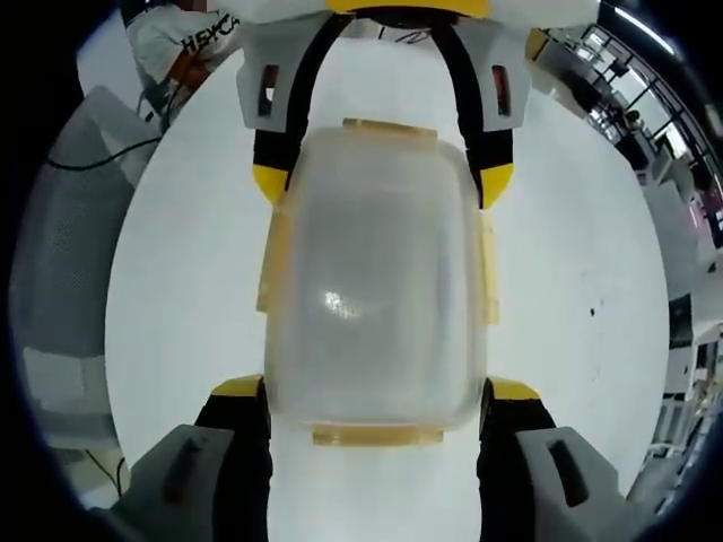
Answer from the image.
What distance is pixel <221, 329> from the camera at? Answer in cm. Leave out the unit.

15.9

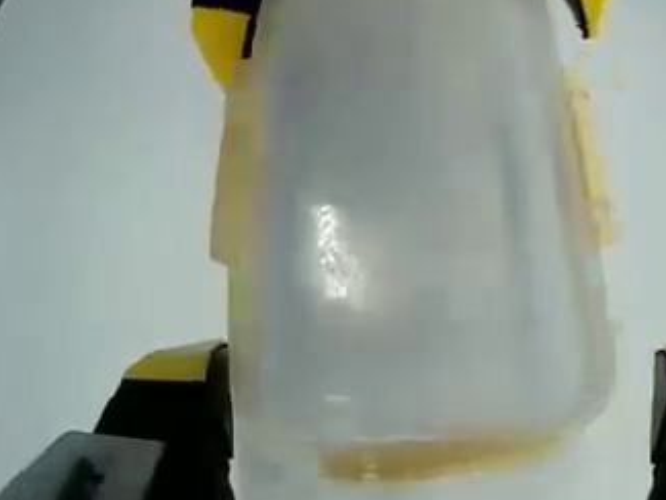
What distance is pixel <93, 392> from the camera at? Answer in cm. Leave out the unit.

18.1

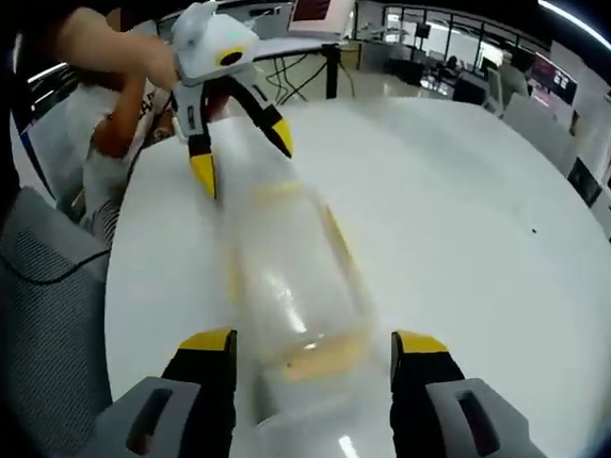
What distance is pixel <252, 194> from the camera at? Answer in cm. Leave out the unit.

26.7

